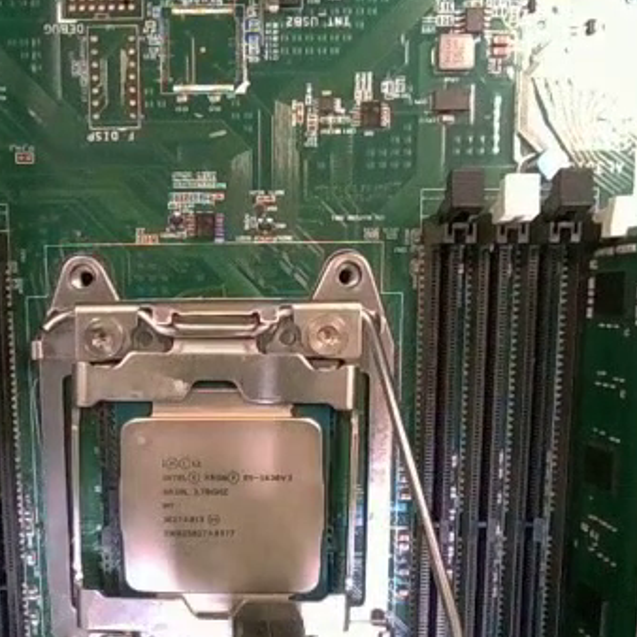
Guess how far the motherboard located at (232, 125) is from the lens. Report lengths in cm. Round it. 15cm.
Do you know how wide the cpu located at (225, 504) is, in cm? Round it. 4cm.
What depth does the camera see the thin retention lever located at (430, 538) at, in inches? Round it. 6in.
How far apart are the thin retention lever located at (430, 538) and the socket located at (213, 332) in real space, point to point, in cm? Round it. 7cm.
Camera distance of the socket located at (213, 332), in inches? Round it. 6in.
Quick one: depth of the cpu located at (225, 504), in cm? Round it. 16cm.
